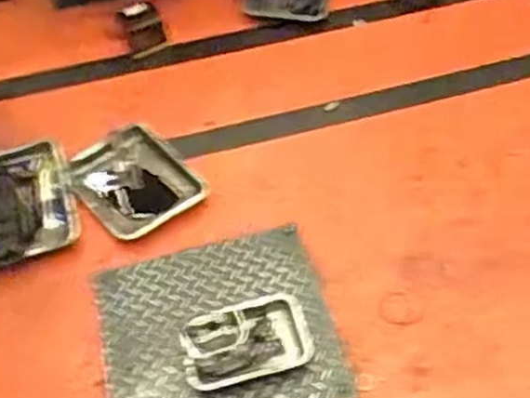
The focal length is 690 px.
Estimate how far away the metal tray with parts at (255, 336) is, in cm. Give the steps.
Endpoints: (183, 358), (308, 325)
Physical size ≈ 27.2 cm
Apparent size = √((308 - 183)² + (358 - 325)²) = 129 px
Distance from the camera = focal length · physical size / apparent size = 690 · 27.2 / 129 = 145.5 cm
